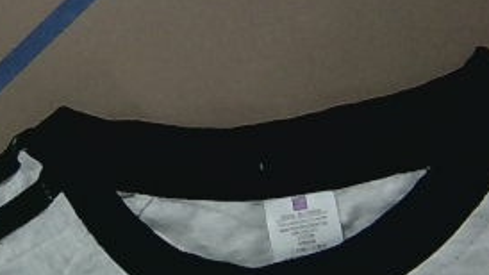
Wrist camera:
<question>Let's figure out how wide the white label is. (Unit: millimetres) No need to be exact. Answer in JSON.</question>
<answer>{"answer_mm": 26}</answer>
